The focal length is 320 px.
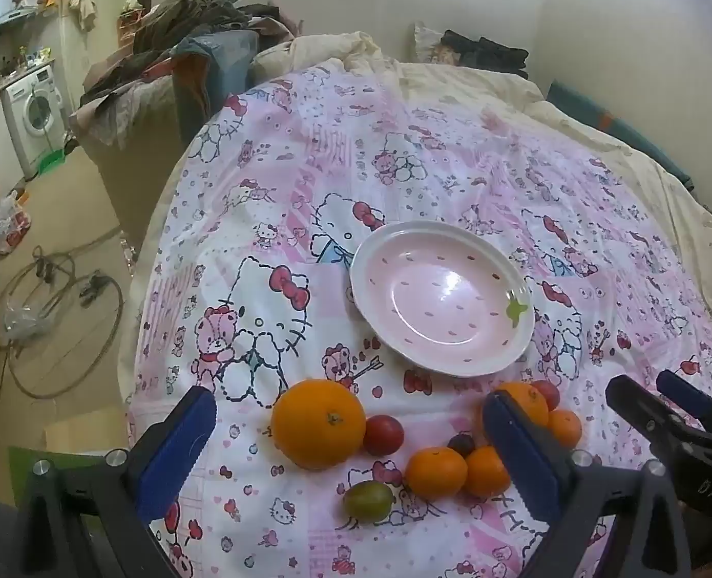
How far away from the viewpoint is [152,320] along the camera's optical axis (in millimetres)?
290

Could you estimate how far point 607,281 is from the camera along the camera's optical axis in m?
0.360

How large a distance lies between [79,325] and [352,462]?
1017 mm

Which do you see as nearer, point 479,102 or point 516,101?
point 479,102

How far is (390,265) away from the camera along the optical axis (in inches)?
13.56

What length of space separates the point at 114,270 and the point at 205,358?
0.969 meters

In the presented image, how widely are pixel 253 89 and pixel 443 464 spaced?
57.2cm

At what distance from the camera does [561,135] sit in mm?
859

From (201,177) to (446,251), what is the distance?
0.338m

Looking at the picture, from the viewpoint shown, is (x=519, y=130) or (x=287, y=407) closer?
(x=287, y=407)

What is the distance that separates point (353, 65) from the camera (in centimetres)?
77.4

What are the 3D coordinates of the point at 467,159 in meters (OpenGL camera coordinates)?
(0.210, 0.243, -0.532)

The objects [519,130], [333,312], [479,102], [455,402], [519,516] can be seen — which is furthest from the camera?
[479,102]

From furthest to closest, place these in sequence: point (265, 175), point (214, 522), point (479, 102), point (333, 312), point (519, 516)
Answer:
1. point (479, 102)
2. point (265, 175)
3. point (333, 312)
4. point (519, 516)
5. point (214, 522)

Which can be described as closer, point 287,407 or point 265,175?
point 287,407

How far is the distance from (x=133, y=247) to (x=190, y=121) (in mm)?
664

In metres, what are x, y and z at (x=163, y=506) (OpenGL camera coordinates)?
(-0.051, -0.058, -0.058)

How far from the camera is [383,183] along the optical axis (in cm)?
44.6

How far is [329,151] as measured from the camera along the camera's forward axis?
46.3 centimetres

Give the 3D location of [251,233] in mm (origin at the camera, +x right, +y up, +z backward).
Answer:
(-107, 58, -311)

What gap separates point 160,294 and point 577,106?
1682 millimetres

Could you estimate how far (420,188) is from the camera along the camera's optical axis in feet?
1.387

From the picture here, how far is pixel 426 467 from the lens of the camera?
0.187 m
